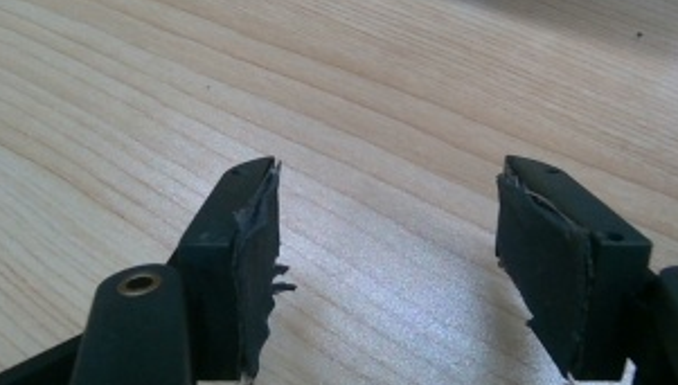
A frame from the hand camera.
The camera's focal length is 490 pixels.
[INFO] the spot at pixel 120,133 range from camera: 15.3 cm
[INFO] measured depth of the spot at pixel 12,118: 16.2 cm
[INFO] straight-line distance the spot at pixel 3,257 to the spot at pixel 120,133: 4.7 cm
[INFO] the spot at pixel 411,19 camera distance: 16.4 cm
